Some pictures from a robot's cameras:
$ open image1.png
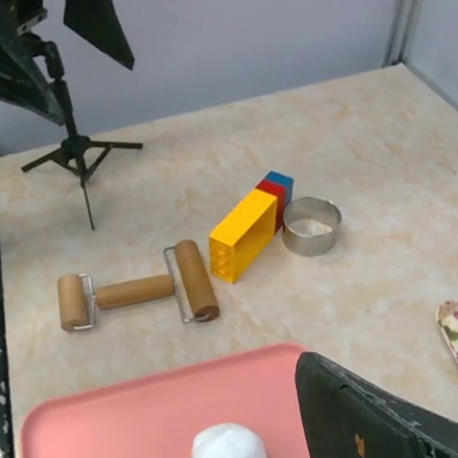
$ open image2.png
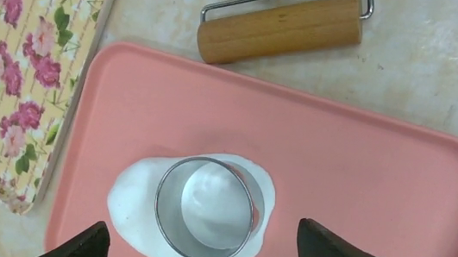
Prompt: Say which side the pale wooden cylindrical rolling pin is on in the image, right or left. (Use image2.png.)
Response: Right.

